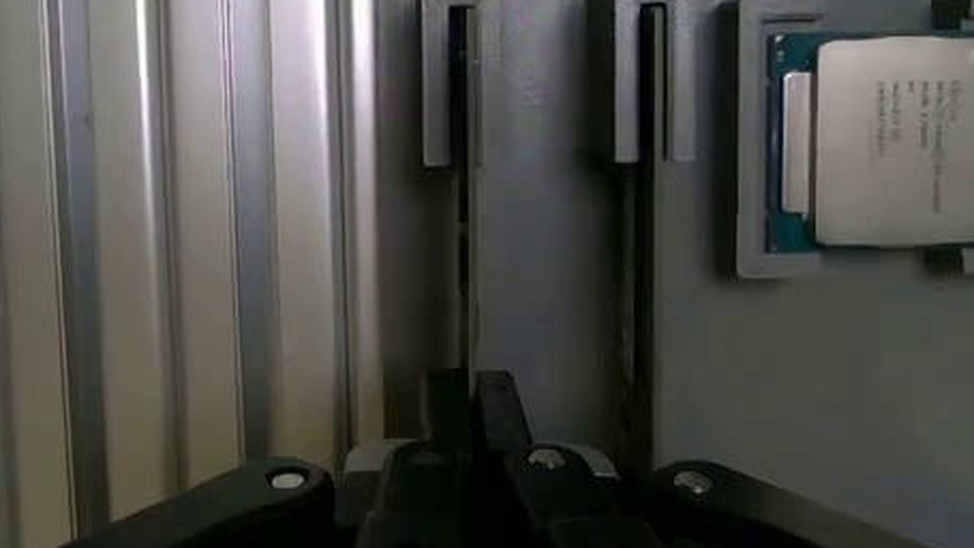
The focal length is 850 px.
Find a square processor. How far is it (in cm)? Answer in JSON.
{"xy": [893, 125], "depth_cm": 16.6}
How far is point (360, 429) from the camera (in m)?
0.19
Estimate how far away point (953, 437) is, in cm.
18.4
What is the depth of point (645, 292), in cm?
17.5
